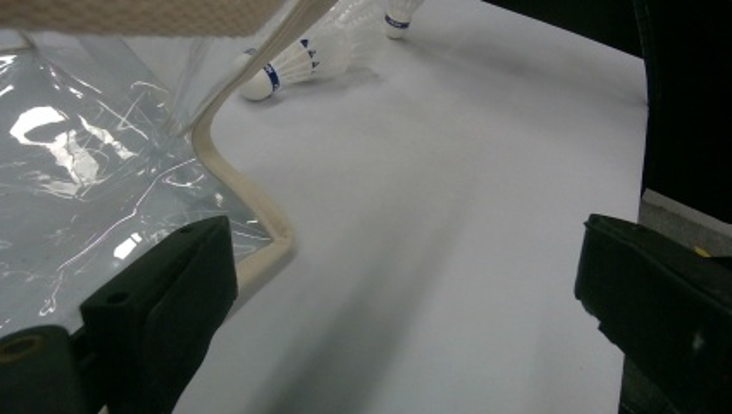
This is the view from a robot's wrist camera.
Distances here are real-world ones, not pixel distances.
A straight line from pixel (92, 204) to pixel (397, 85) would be 23.0 cm long.
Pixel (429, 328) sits 16.1 cm from the camera.
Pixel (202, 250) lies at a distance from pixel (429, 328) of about 11.4 cm.
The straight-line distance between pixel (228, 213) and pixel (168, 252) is 11.7 cm.
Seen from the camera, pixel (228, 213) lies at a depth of 18.4 cm.
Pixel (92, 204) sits 17.3 cm from the camera.
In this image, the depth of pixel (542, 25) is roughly 51.1 cm.
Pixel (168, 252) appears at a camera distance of 7.1 cm.
